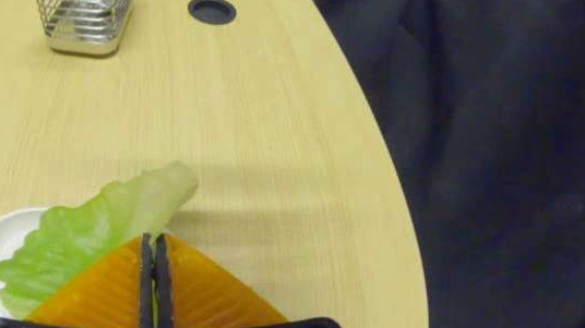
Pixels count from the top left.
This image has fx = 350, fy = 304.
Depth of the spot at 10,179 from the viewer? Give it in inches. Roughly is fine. 8
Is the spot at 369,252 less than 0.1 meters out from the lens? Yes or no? No
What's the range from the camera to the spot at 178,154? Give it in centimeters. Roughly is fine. 26
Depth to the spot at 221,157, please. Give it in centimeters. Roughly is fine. 27
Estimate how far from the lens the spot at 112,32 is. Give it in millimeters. 258
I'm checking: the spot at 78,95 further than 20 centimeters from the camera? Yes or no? Yes
